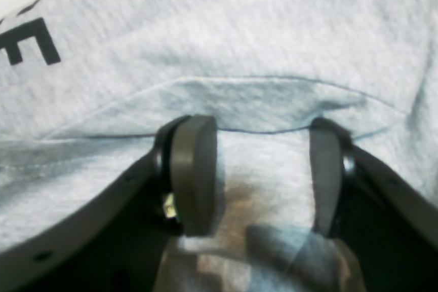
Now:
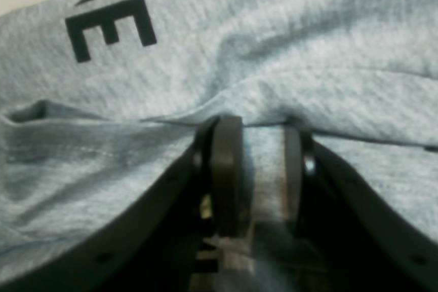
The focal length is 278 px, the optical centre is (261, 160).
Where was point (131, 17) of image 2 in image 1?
[33, 38]
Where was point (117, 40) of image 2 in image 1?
[21, 60]
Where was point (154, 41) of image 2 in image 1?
[58, 59]
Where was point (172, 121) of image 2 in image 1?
[74, 134]
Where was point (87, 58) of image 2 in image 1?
out of view
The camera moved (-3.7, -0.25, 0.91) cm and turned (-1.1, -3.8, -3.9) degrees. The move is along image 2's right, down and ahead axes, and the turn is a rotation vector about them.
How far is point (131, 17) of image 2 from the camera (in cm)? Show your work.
In image 1: (33, 38)
Lens distortion: small
Corrected for the turn = (33, 38) rotated by (1.1, 3.8, 3.9) degrees = (69, 24)
Shift in x = 69 - 131 = -62 px
Pixels from centre = 69 - 261 = -192 px
Depth = (focal length · move right - pixels from centre · move ahead) / shift = (278 · (-3.7) - (-192) · 0.91) / (-62) = (-1028.6 - (-174.72)) / (-62) = -853.88 / (-62) = 13.8 cm
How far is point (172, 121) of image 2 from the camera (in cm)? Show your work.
In image 1: (74, 134)
Lens distortion: small
Corrected for the turn = (74, 134) rotated by (1.1, 3.8, 3.9) degrees = (102, 118)
Shift in x = 102 - 172 = -70 px
Pixels from centre = 102 - 261 = -159 px
Depth = (focal length · move right - pixels from centre · move ahead) / shift = (278 · (-3.7) - (-159) · 0.91) / (-70) = (-1028.6 - (-144.69)) / (-70) = -883.91 / (-70) = 12.6 cm
